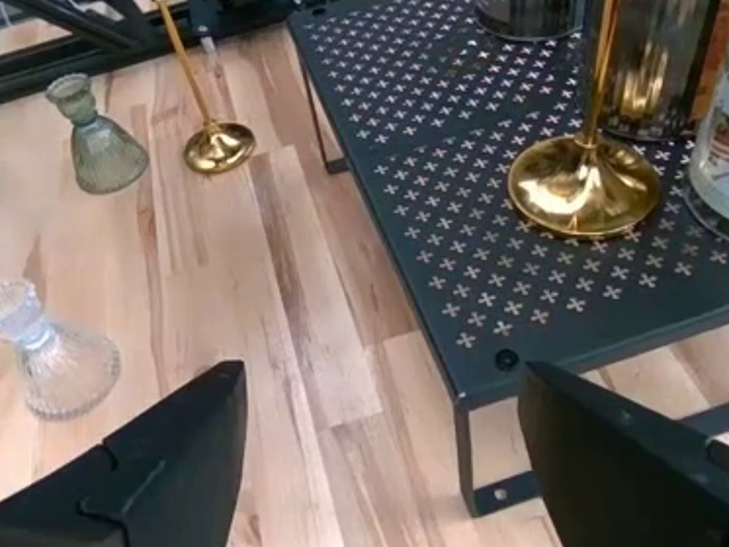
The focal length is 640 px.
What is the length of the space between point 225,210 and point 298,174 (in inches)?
2.73

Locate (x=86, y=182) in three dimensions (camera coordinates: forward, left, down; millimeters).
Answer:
(568, 255, -83)

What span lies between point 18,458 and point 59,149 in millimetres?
337

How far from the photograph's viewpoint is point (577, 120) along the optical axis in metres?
0.335

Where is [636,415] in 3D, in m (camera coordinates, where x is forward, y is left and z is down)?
(0.084, -0.035, 0.019)

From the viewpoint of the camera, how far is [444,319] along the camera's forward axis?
26.6cm

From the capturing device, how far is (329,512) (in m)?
0.357

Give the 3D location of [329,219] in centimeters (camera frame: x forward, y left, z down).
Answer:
(50.6, 2.9, -4.3)

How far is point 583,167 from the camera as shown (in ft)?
0.947

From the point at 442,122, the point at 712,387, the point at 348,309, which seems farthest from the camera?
the point at 348,309

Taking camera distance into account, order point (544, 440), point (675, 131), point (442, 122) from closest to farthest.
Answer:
point (544, 440) < point (675, 131) < point (442, 122)

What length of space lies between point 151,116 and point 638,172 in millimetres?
497

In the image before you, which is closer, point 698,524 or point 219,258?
point 698,524

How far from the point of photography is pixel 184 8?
2.365 ft

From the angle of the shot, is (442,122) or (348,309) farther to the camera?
(348,309)

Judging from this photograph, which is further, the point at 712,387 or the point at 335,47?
the point at 335,47

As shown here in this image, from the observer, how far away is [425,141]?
33.9cm

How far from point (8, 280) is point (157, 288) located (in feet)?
0.459

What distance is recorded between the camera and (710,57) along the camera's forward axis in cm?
28.2

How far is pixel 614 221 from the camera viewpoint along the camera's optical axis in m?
0.280

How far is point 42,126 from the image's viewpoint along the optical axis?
2.143 feet

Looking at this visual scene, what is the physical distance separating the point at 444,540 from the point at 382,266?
0.197m

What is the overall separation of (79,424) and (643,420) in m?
0.413
